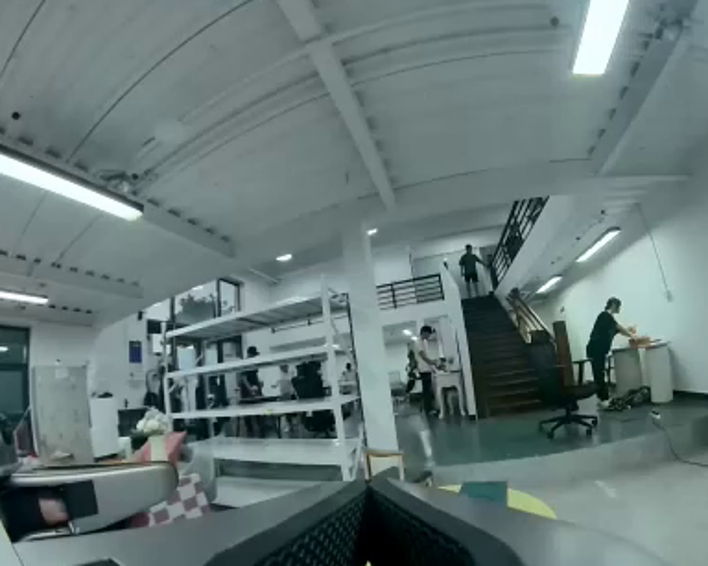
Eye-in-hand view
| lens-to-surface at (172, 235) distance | 7.6 ft |
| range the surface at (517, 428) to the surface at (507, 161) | 9.1 ft |
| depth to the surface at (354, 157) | 7.1 ft |
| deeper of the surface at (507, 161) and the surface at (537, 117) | The surface at (507, 161) |
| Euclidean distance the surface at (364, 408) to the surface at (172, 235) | 7.5 ft |
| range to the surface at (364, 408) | 7.1 ft |
